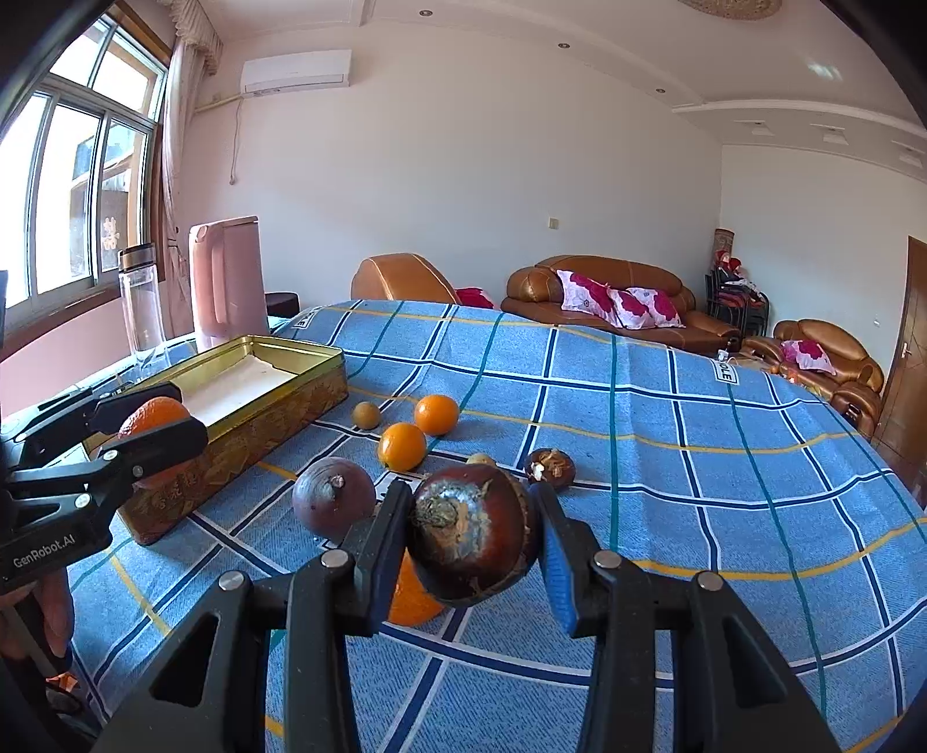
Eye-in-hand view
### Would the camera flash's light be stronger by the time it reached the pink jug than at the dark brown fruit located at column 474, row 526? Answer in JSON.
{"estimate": "no"}

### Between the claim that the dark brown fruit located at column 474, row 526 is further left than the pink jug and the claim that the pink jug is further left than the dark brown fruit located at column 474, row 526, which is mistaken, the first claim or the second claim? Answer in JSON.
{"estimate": "the first claim"}

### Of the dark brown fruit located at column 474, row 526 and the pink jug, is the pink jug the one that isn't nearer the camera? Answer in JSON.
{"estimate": "yes"}

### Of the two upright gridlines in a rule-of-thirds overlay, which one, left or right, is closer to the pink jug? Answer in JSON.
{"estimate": "left"}

